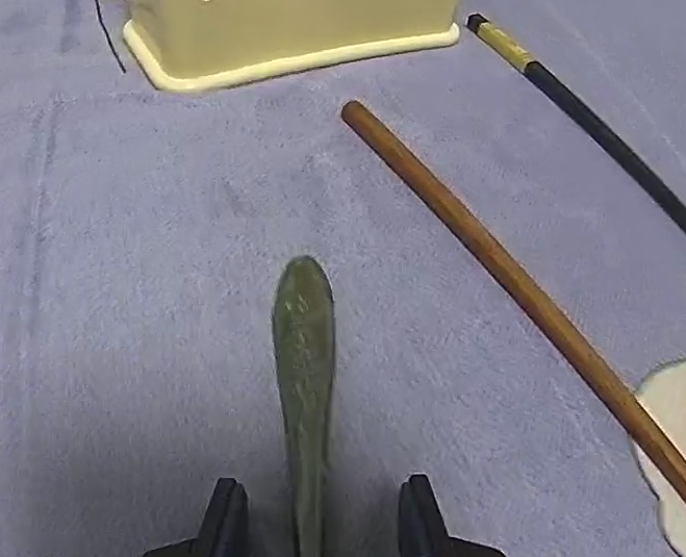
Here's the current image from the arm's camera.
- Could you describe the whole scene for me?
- A soft bluish-purple cloth covers the surface, with a green handle-shaped object pointing up from the bottom between two dark gripper fingers. A brown wooden stick lies diagonally to the right, partly over a pale object at the edge, and a dark stick with a yellow band is beyond it. At the top is the lower part of a pale yellow container with a rim.
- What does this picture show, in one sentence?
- It shows a robot gripper's view of a green handle-shaped object, two long sticks and a pale yellow container on a bluish-purple cloth.
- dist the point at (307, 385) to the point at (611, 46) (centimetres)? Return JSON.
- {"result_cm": 25.0}
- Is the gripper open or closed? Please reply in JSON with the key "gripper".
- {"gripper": "open"}
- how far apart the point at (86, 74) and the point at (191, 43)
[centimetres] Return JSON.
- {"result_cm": 4.4}
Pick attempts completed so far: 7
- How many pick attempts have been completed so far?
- 7 pick attempts
